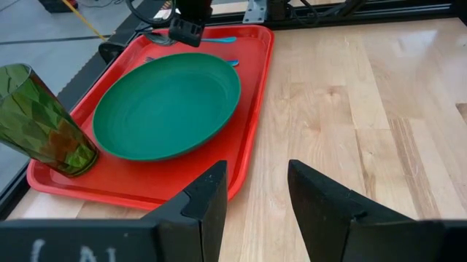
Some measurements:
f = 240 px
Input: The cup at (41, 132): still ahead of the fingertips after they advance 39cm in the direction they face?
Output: Nope.
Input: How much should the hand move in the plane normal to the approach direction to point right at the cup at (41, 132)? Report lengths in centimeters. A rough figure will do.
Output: 26cm to the left and 4cm down.
